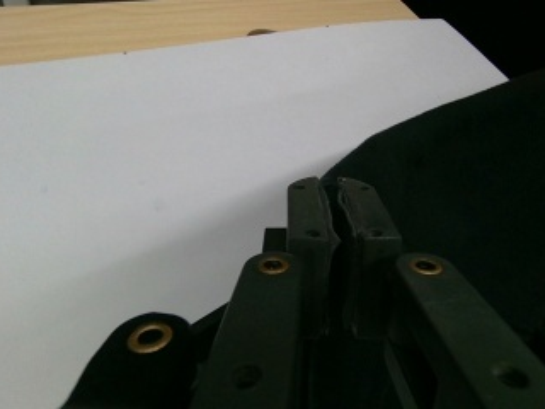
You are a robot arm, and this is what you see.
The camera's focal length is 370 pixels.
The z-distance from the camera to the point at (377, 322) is 8 centimeters.
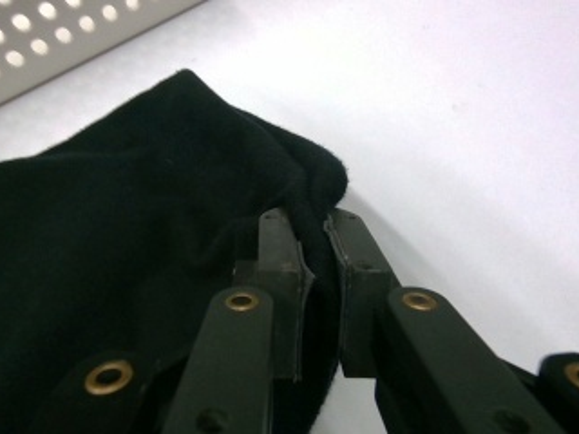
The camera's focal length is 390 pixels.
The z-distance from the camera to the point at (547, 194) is 18 centimeters.
